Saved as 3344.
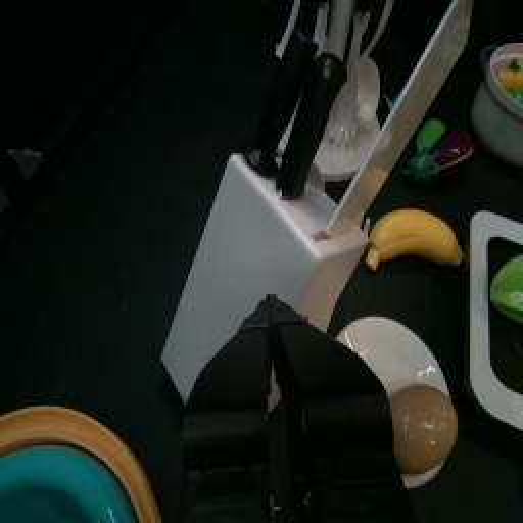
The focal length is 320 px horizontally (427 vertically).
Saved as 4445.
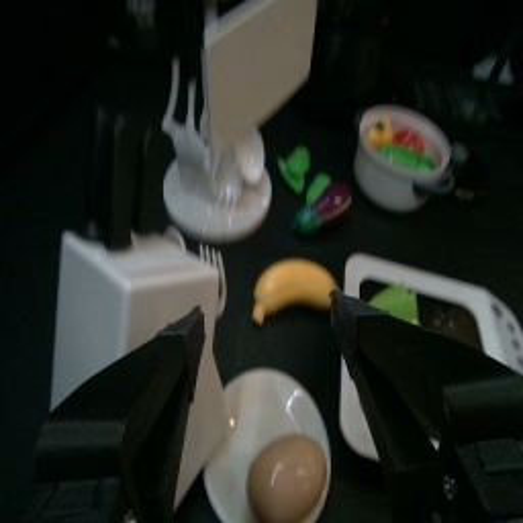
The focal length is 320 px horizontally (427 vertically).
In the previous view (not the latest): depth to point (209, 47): 447 millimetres.
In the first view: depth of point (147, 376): 251 millimetres.
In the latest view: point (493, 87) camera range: 539 millimetres.
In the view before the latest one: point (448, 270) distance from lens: 309 millimetres.
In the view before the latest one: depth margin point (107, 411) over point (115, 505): 130 millimetres.
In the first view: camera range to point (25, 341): 259 millimetres.
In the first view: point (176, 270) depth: 293 millimetres.
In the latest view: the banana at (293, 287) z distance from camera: 310 millimetres.
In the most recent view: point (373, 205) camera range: 425 millimetres.
